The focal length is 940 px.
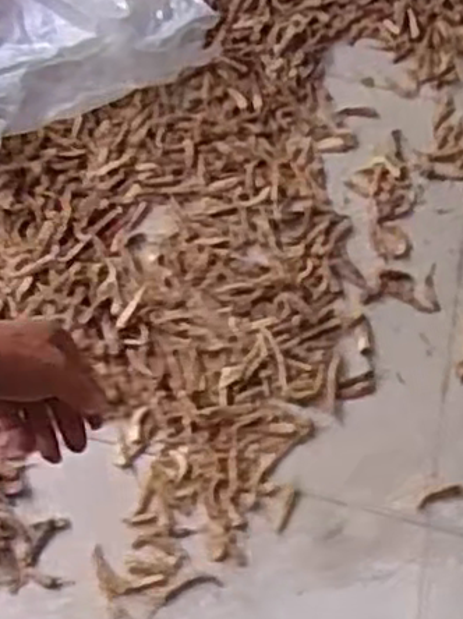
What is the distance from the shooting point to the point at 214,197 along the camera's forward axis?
1555 mm

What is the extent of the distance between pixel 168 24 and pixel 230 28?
17.4cm

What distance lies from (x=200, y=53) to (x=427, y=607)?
0.924m

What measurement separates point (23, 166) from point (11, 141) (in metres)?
0.048

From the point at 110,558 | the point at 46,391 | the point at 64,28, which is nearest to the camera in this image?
the point at 46,391

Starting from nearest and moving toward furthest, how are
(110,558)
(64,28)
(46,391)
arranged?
(46,391) < (110,558) < (64,28)

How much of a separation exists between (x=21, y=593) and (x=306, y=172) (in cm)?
80.1

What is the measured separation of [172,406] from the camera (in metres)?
1.416

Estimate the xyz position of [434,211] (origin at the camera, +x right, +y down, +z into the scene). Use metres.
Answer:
(0.343, -0.168, 1.612)

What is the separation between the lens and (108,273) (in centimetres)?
145.7

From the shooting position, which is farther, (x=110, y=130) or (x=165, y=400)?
(x=110, y=130)

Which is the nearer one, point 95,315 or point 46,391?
point 46,391

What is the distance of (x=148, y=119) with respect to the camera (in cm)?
157.4

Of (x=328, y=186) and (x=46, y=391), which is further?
(x=328, y=186)

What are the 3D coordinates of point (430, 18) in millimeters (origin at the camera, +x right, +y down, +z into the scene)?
(373, -547, 1759)

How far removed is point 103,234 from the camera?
58.65 inches

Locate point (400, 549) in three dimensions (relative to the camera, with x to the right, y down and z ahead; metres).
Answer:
(0.242, 0.344, 1.397)

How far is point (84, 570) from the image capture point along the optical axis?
1337 mm

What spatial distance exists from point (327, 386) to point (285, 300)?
150 millimetres

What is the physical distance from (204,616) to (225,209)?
62.8cm

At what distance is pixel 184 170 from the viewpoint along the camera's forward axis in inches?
61.53

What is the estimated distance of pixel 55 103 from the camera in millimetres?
1471

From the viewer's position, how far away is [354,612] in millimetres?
1323
